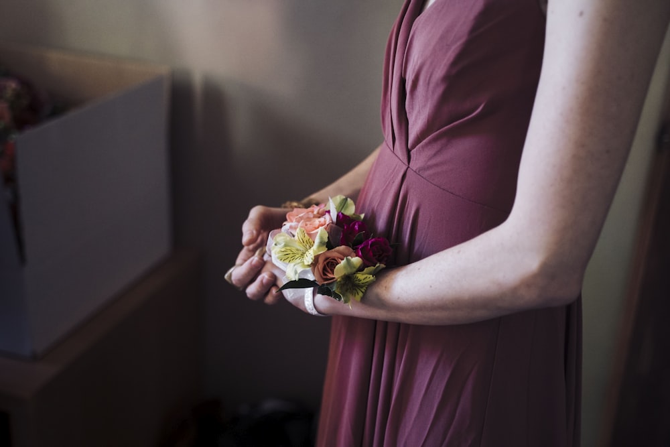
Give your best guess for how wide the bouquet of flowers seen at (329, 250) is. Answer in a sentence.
I'd put it at 4.4 in.
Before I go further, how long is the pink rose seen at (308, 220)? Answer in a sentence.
That's around 1.8 in.
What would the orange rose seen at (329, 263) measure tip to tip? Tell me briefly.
Probably 1.8 in.
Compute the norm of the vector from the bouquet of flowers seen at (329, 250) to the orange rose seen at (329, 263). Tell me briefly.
approx 0.5 in
